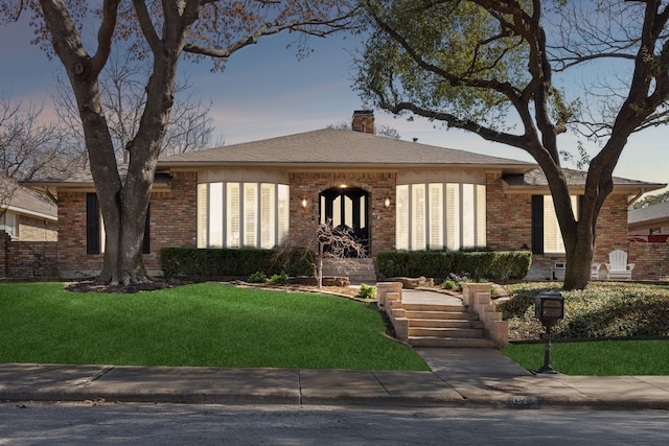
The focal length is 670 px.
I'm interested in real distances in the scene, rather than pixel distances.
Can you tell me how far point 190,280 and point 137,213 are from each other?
4025 millimetres

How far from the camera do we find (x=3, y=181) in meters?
31.7

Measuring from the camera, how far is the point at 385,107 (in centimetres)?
1775

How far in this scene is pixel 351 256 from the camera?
2383 centimetres

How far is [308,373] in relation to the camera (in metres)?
9.88

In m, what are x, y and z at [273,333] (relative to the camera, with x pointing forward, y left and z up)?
(12.23, 1.12, -2.03)

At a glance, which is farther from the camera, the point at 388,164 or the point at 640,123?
the point at 388,164

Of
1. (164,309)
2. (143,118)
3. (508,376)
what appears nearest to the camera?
(508,376)

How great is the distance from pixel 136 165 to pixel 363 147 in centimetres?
992

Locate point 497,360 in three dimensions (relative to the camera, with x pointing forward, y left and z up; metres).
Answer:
(11.64, -2.83, -2.41)

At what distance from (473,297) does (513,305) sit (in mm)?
1253

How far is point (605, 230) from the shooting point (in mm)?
23469

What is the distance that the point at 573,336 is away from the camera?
1362cm

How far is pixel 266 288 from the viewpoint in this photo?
16922 millimetres

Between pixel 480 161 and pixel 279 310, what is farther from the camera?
pixel 480 161

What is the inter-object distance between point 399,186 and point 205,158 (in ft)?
22.1

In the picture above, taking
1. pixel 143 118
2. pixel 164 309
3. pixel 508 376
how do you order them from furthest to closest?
1. pixel 143 118
2. pixel 164 309
3. pixel 508 376

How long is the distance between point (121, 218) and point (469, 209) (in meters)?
11.7

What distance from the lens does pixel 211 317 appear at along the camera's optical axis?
1316cm

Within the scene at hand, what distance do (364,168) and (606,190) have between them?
887 centimetres

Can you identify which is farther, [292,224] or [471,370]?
[292,224]

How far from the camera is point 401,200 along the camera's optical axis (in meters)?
23.1

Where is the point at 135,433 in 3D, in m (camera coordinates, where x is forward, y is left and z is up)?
(6.36, 1.90, -2.01)
